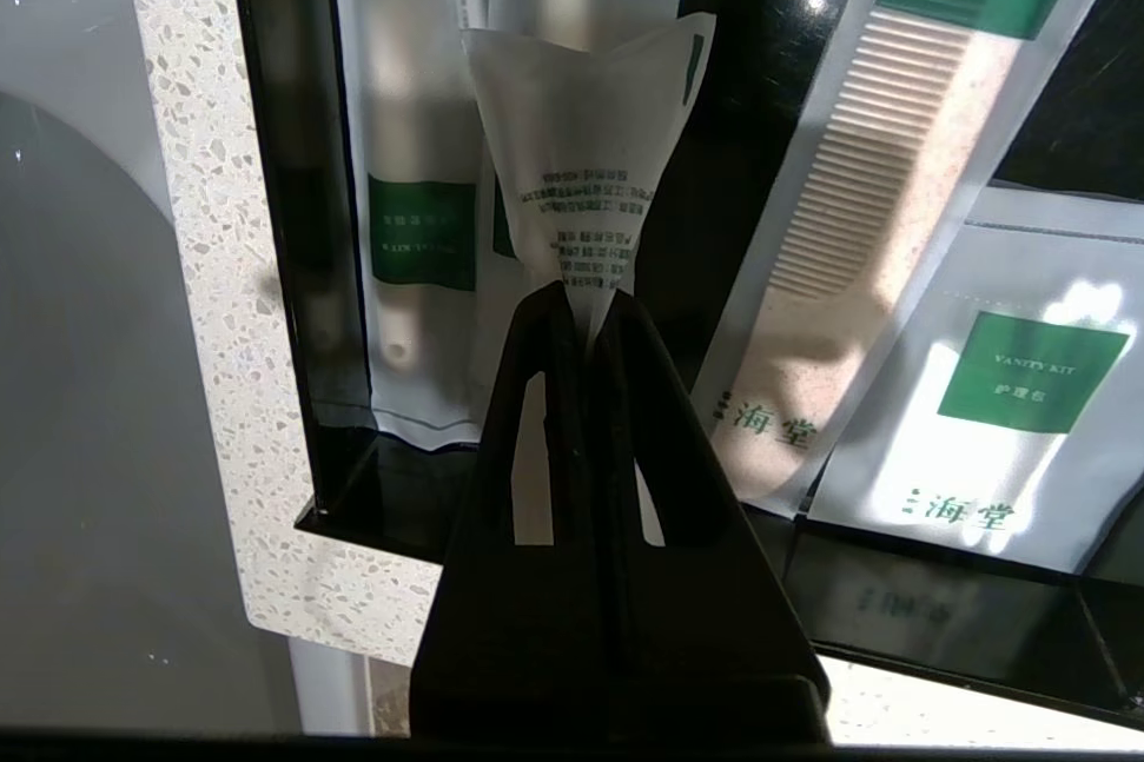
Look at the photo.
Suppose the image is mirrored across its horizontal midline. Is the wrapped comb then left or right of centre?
right

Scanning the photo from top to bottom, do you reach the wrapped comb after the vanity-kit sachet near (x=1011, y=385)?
no

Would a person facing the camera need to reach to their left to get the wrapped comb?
yes

